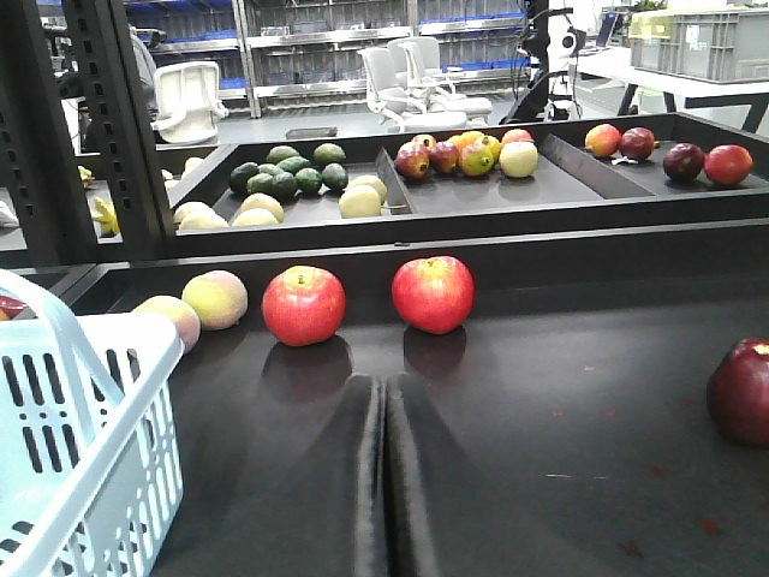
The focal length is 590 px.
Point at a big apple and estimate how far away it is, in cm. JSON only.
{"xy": [303, 301], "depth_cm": 67.1}
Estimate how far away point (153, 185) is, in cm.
82.8
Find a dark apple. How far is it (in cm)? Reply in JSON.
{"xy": [685, 159], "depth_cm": 115.4}
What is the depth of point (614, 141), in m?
1.372
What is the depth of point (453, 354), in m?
0.669
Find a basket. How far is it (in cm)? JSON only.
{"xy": [89, 463], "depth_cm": 30.8}
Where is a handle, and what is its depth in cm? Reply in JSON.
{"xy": [70, 341], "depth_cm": 30.8}
